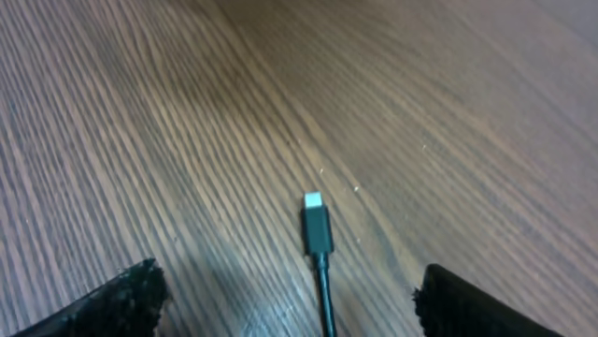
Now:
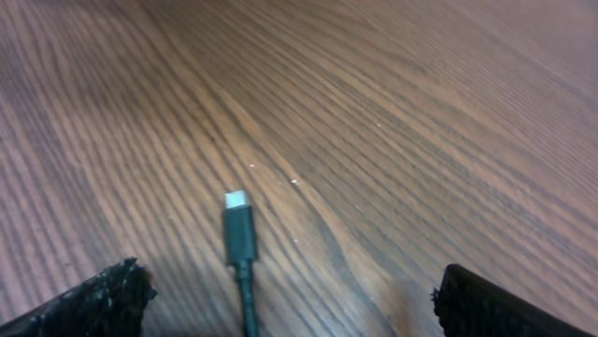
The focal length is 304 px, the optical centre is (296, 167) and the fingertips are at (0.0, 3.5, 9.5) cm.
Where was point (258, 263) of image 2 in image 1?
[331, 256]
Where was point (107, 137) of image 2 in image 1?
[199, 129]
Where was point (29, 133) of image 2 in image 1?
[134, 118]
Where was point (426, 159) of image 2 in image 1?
[462, 182]
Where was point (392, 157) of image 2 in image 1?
[435, 177]
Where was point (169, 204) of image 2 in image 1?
[254, 196]
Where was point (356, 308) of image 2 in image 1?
[406, 302]
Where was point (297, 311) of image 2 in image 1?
[360, 299]
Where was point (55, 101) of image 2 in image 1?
[153, 91]
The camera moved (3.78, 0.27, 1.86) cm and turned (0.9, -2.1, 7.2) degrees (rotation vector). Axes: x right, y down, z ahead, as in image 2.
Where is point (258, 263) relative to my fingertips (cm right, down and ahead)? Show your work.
Match in image 1: (331, 256)
Lens distortion: small
With the camera's turn undone = (331, 256) rotated by (-0.9, 2.1, -7.2) degrees = (354, 256)
Parallax in x = 354 - 258 = 96 px
Pixels from centre = 354 - 296 = 58 px
Depth = (focal length · move right - pixels from centre · move ahead) / parallax = (304 · 3.78 - 58 · 1.86) / 96 = (1149.12 - 107.88) / 96 = 1041.24 / 96 = 10.8 cm
Right of the camera = (x - centre x) · depth / focal length = (258 - 296) · 10.8 / 304 = -1.4 cm
Down from the camera = (y - centre y) · depth / focal length = (263 - 167) · 10.8 / 304 = 3.4 cm
From the fingertips = (right, down, depth) - fingertips = (-1.4, 3.4, 10.8) - (0.0, 3.5, 9.5) = (-1.4, -0.1, 1.3) cm
Between the fingers? maybe
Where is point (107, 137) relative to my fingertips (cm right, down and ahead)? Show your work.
Match in image 1: (199, 129)
Lens distortion: small
With the camera's turn undone = (199, 129) rotated by (-0.9, 2.1, -7.2) degrees = (208, 146)
Parallax in x = 208 - 107 = 101 px
Pixels from centre = 208 - 296 = -88 px
Depth = (focal length · move right - pixels from centre · move ahead) / parallax = (304 · 3.78 - (-88) · 1.86) / 101 = (1149.12 - (-163.68)) / 101 = 1312.8 / 101 = 13.0 cm
Right of the camera = (x - centre x) · depth / focal length = (107 - 296) · 13.0 / 304 = -8.1 cm
Down from the camera = (y - centre y) · depth / focal length = (137 - 167) · 13.0 / 304 = -1.3 cm
From the fingertips = (right, down, depth) - fingertips = (-8.1, -1.3, 13.0) - (0.0, 3.5, 9.5) = (-8.1, -4.8, 3.5) cm
Between the fingers? no
